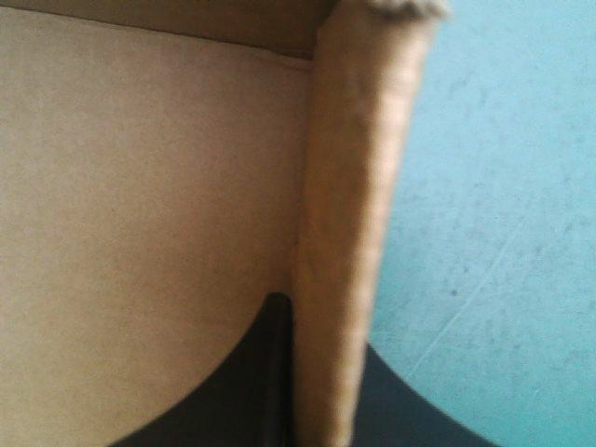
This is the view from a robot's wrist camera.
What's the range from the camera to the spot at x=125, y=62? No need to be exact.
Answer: about 6 inches
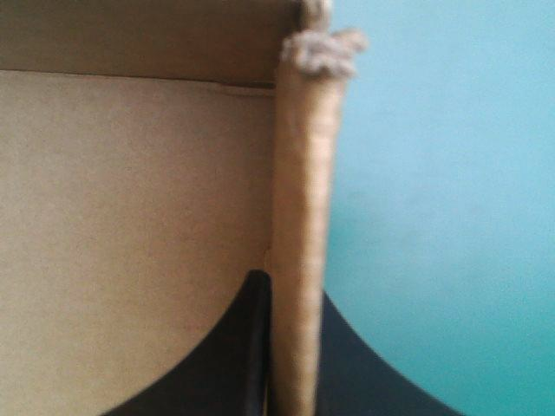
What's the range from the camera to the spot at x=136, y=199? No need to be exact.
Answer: about 6 inches
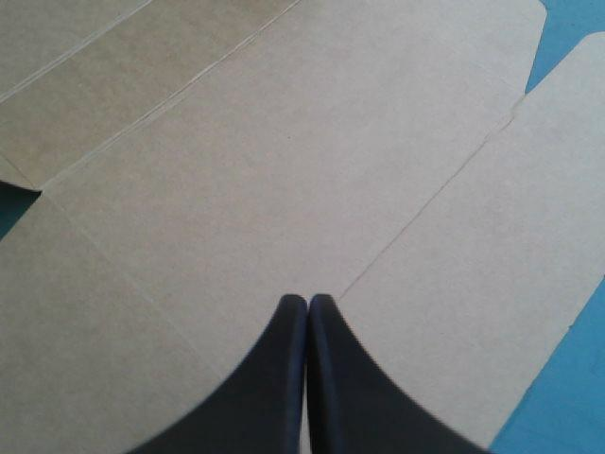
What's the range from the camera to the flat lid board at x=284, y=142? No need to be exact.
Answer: about 12 inches
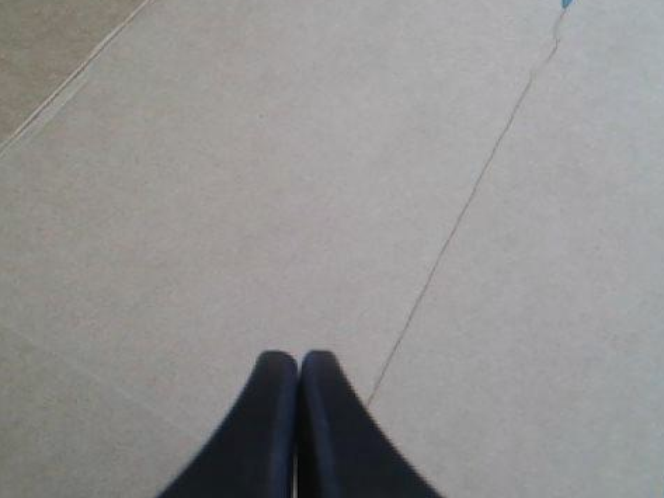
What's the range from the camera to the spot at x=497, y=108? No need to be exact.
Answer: about 13 inches
